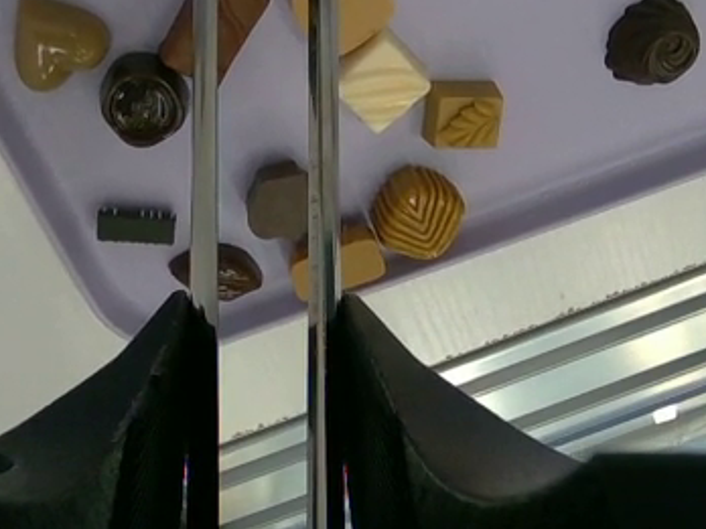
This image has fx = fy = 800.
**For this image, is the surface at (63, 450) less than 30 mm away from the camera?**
No

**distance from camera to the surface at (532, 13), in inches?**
Its depth is about 10.1 in.

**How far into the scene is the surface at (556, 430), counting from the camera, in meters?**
Maybe 0.364 m.

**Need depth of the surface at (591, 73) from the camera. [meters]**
About 0.274 m from the camera.

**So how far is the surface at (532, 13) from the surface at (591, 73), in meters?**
It comes to 0.032 m.

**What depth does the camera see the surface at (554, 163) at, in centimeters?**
I'd say 29.1 cm.

